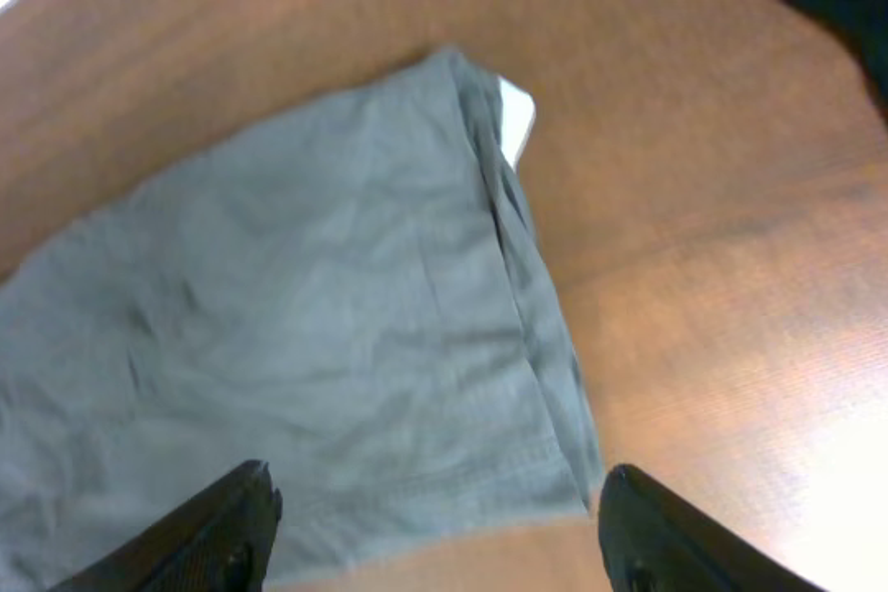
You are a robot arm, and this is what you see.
Prompt: Does the grey cloth near <293, 313> lie on the left-hand or right-hand side of the gripper?
Response: Left

